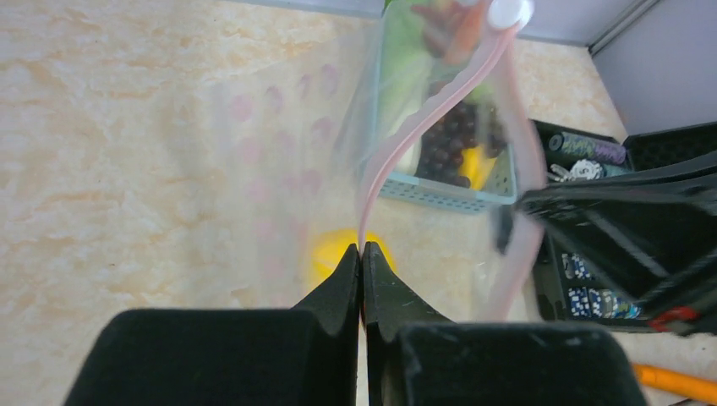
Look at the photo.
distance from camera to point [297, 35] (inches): 23.2
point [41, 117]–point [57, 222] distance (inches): 5.3
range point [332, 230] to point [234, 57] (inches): 11.7
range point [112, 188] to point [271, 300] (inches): 8.9
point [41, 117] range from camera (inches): 16.7
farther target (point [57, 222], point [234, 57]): point [234, 57]
